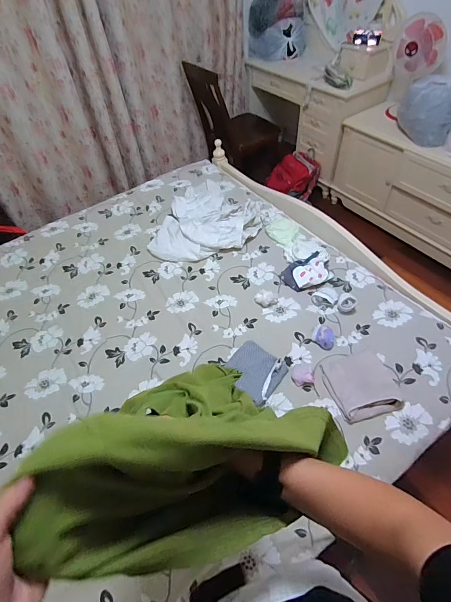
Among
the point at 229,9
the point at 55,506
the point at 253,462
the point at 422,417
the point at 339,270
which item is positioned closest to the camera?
the point at 55,506

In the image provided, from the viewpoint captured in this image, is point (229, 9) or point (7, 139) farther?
point (229, 9)

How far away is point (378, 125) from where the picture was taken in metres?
2.094

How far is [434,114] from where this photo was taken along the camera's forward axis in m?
1.704

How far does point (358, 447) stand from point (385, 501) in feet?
2.347

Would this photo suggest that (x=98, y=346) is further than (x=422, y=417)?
Yes

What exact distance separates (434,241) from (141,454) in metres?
2.288

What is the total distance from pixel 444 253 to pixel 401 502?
209.4 cm

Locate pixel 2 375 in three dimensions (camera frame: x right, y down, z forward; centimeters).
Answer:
(-83.1, 27.3, 125.2)

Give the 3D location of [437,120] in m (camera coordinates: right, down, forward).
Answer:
(1.087, -0.934, 1.720)

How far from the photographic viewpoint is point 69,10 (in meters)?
1.522

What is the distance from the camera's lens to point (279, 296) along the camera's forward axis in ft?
4.588

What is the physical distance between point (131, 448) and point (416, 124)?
2.147 metres

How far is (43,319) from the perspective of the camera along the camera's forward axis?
140.9 centimetres

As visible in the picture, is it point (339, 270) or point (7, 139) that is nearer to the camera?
point (339, 270)

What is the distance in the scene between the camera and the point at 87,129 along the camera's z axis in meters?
1.937

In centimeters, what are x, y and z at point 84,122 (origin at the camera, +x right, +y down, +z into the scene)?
(-83.6, -106.1, 189.7)

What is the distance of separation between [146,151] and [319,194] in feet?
4.347

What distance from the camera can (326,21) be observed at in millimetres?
2153

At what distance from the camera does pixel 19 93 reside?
164.4cm

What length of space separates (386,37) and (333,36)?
0.390 meters

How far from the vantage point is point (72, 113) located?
1.796m

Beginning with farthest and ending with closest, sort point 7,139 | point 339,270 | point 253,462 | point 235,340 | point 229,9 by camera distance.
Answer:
point 229,9 > point 7,139 > point 339,270 > point 235,340 > point 253,462
